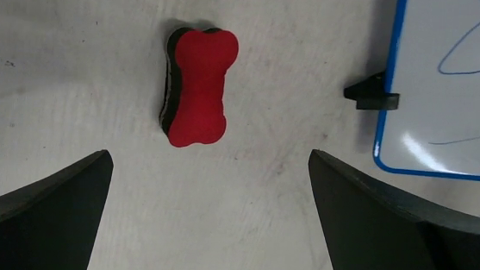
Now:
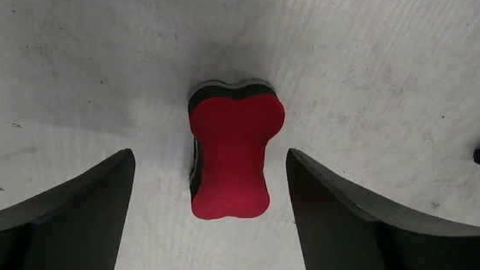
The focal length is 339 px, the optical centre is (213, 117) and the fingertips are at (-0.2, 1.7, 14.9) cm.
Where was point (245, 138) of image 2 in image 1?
[211, 68]
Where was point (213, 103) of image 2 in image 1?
[191, 35]
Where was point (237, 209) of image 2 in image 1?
[202, 135]
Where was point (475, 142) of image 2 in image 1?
[343, 83]
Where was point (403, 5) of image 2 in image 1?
out of view
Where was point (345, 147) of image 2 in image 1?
[269, 87]
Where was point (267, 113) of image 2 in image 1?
[227, 46]
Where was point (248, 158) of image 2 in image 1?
[212, 87]
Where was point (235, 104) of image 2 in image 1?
[206, 38]
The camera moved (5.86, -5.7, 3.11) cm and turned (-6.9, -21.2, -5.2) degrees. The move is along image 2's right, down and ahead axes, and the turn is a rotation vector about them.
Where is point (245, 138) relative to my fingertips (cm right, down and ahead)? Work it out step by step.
Match in image 1: (211, 68)
Lens distortion: small
Without the rotation = (211, 68) rotated by (6.9, 21.2, 5.2) degrees = (351, 26)
Parallax in y = 26 − 138 = -112 px
Pixels from centre = 26 − 117 = -91 px
Depth = (focal length × move down − pixels from centre × move ahead) ÷ parallax = (339 × (-5.7) − (-91) × 3.11) ÷ (-112) = (-1932.3 − (-283.01)) ÷ (-112) = -1649.29 ÷ (-112) = 14.7 cm
Right of the camera = (x − centre x) × depth ÷ focal length = (245 − 213) × 14.7 ÷ 339 = 1.4 cm
Down from the camera = (y − centre y) × depth ÷ focal length = (138 − 117) × 14.7 ÷ 339 = 0.9 cm
Offset = (right, down, depth) − fingertips = (1.4, 0.9, 14.7) − (-0.2, 1.7, 14.9) = (1.6, -0.8, -0.2) cm
Between the fingers? yes
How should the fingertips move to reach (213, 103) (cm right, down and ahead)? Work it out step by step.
Match in image 1: (191, 35)
Lens distortion: small
Without the rotation = (191, 35) rotated by (6.9, 21.2, 5.2) degrees = (332, -11)
Parallax in x = 332 − 213 = 119 px
Pixels from centre = 332 − 213 = 119 px
Depth = (focal length × move right − pixels from centre × move ahead) ÷ parallax = (339 × 5.86 − 119 × 3.11) ÷ 119 = (1986.54 − 370.09) ÷ 119 = 1616.45 ÷ 119 = 13.6 cm
Right of the camera = (x − centre x) × depth ÷ focal length = (213 − 213) × 13.6 ÷ 339 = 0.0 cm
Down from the camera = (y − centre y) × depth ÷ focal length = (103 − 117) × 13.6 ÷ 339 = -0.6 cm
Offset = (right, down, depth) − fingertips = (0.0, -0.6, 13.6) − (-0.2, 1.7, 14.9) = (0.2, -2.3, -1.3) cm
Between the fingers? no
